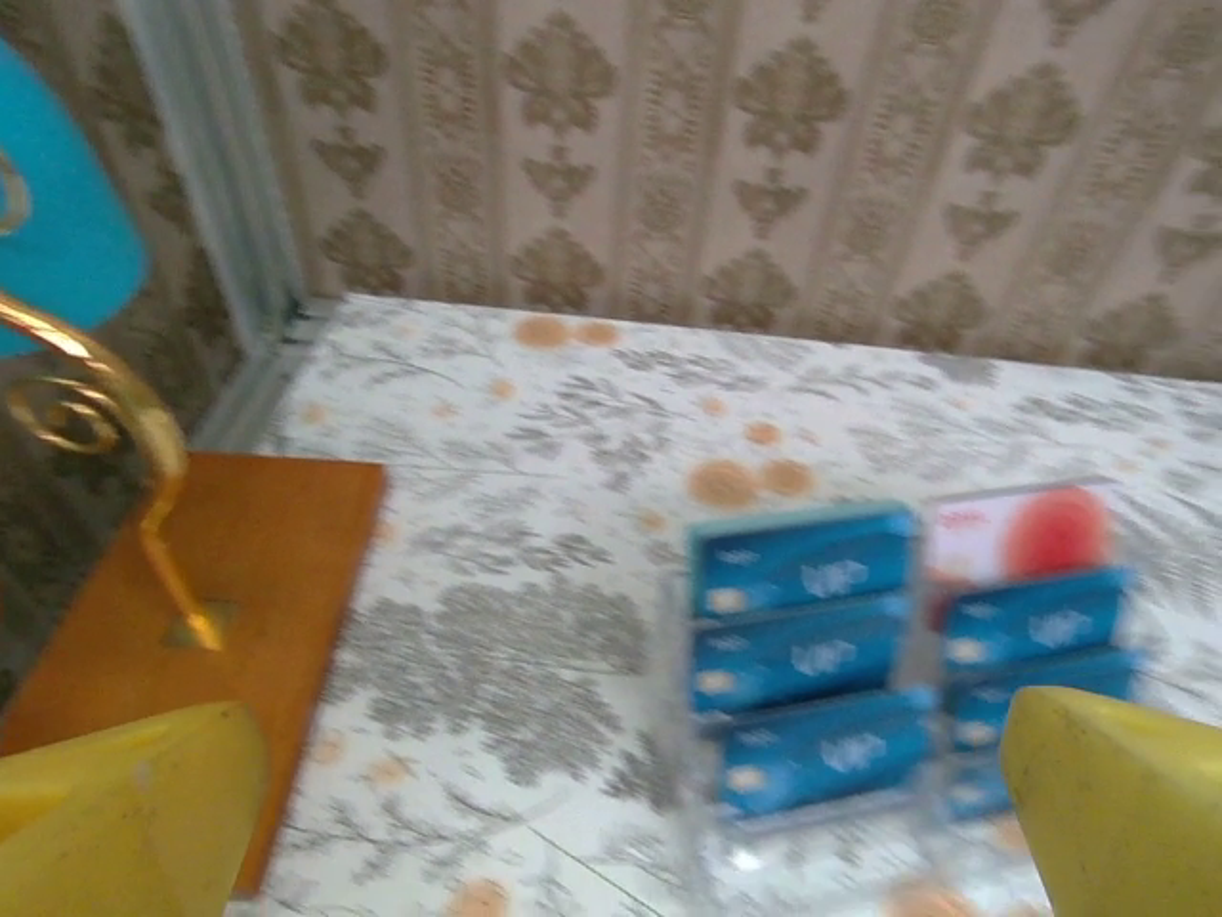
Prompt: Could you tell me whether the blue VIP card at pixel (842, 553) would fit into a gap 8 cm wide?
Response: Yep

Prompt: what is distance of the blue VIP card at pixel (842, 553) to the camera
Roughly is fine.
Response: Approximately 28 cm

